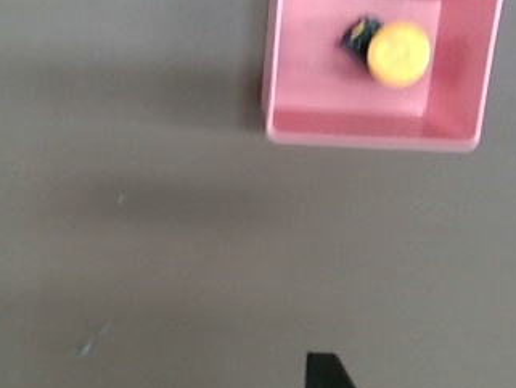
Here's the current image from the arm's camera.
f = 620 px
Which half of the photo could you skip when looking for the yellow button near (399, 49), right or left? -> left
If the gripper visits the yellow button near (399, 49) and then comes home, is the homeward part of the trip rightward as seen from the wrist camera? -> no
